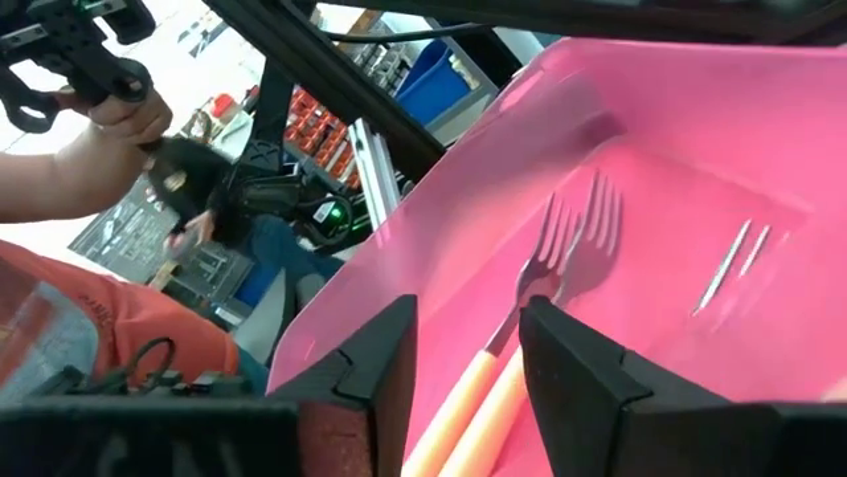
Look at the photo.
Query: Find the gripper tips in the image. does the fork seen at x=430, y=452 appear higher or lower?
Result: lower
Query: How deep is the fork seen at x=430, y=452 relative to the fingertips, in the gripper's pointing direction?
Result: roughly 4.3 cm
